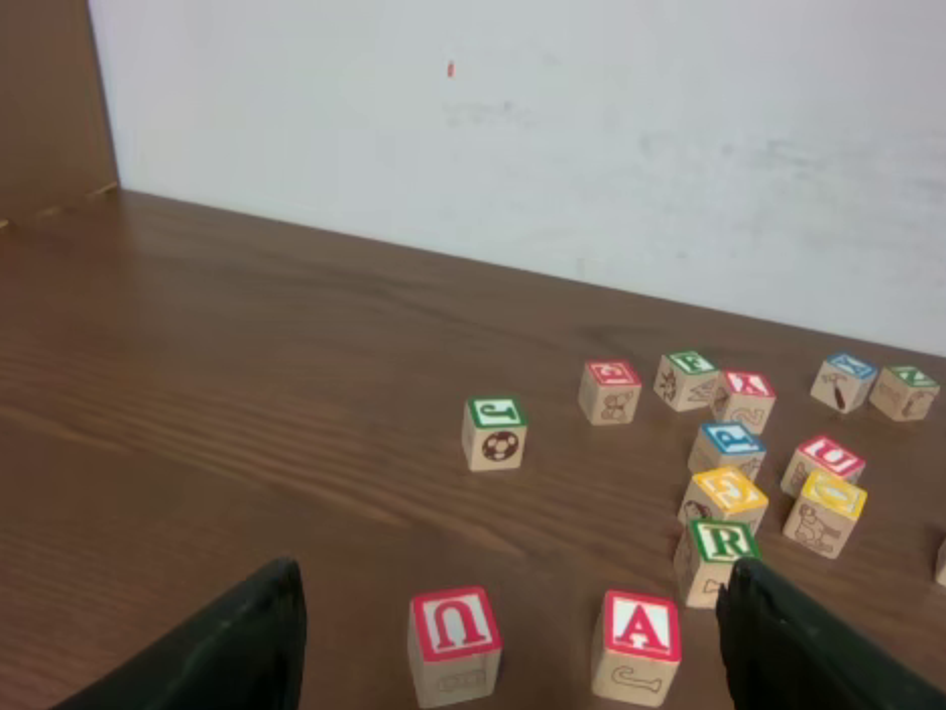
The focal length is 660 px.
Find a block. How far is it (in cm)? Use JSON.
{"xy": [636, 648], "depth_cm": 25.3}
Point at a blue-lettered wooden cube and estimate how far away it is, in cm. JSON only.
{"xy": [848, 376], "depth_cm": 47.0}
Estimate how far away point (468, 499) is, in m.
0.356
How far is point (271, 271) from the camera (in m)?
0.566
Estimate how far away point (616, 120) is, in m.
0.558
